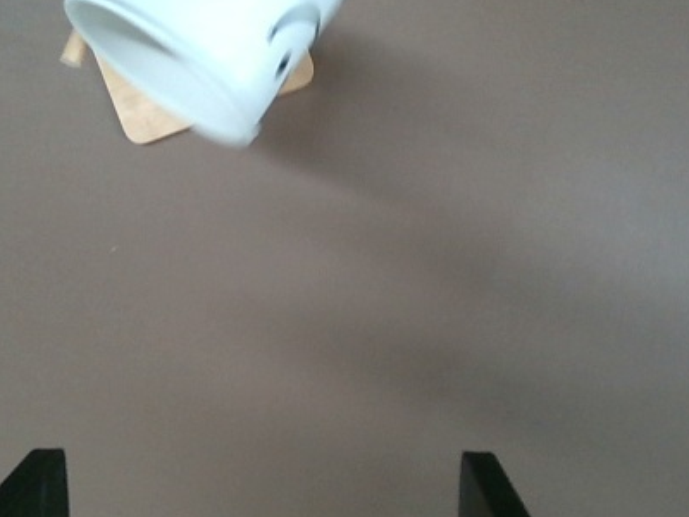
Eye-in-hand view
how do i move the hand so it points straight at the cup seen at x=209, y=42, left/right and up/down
Left: 2.5 cm, up: 12.6 cm
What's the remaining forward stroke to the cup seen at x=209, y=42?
9.4 cm
